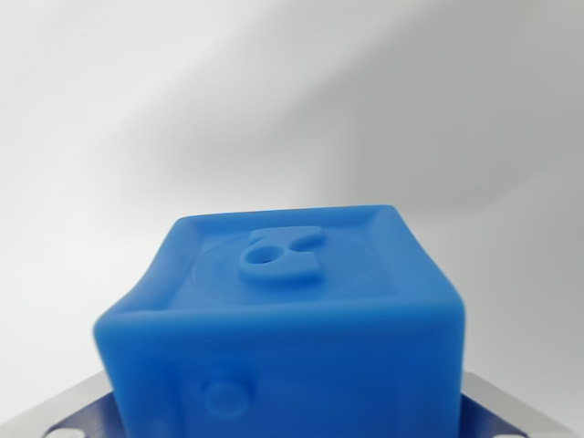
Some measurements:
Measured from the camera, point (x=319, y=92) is 18 cm away.
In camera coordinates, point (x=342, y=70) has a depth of 18 cm.
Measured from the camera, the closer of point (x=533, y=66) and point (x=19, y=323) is point (x=533, y=66).
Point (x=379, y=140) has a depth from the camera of 19 cm.
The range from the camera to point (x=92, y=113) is 18 cm.
